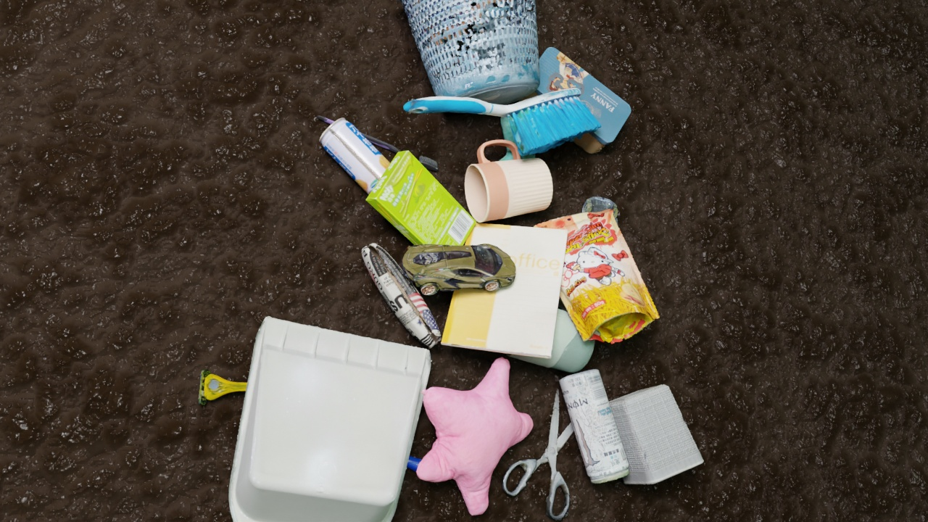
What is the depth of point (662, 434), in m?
0.884
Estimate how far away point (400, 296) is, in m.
0.864
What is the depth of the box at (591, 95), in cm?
105.2
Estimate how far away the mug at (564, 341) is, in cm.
93.5
